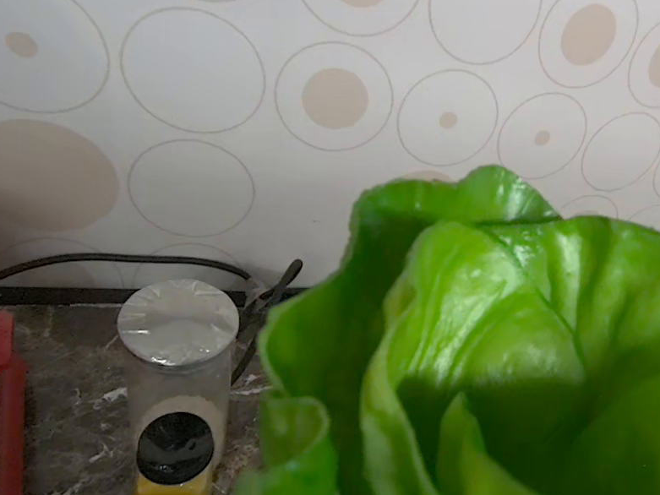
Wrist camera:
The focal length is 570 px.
Estimate the camera's range to the spot at pixel [16, 157]. [centimeters] Roughly is fine. -> 57 cm or so.
If I'm looking through this camera, how far away is the small jar seen at [174, 388]? [centimeters] Roughly is fine. -> Maybe 41 cm.
Let me know the depth of the spot at pixel [433, 147]. [centimeters] Roughly is fine. -> Depth: 60 cm.
Tell me how far into the scene the spot at pixel [167, 79] sits, measured from the camera. [centimeters] Roughly is fine. -> About 54 cm.
Give the 3D distance separating the small jar seen at [174, 388] and the spot at pixel [433, 147]. [centimeters] Roughly is fine. -> About 33 cm, straight-line.
what depth is the spot at pixel [65, 71] at
[centimeters] Roughly is fine. -> Approximately 53 cm.
i need the depth for the spot at pixel [599, 88]
[centimeters] Roughly is fine. -> Estimated at 56 cm.
